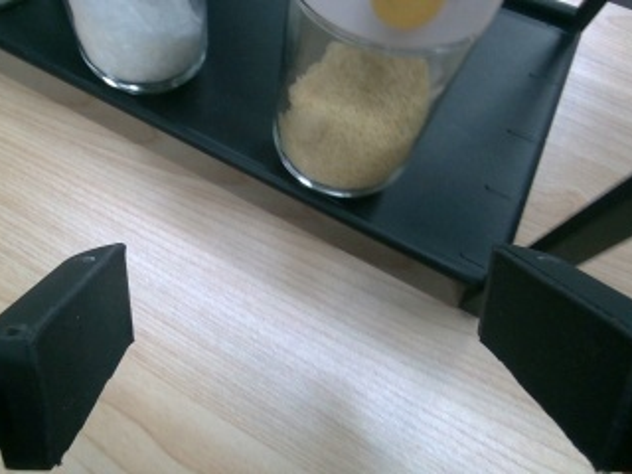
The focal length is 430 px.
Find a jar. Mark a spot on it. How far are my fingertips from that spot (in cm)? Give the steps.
Where the fingertips would meet: pixel (303, 261), depth ≈ 11.2 cm
Jar: pixel (141, 36), depth ≈ 17.4 cm
Ahead = object depth − fingertip depth = 17.4 − 11.2 = 6.2 cm
Right of the fingertips ≈ -6.1 cm
Down from the fingertips ≈ -8.8 cm
Total distance = √(ahead² + right² + down²) = √(6.2² + (-6.1)² + (-8.8)²) = 12.4 cm
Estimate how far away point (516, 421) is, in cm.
16.1
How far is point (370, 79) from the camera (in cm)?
12.8
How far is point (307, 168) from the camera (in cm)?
17.3
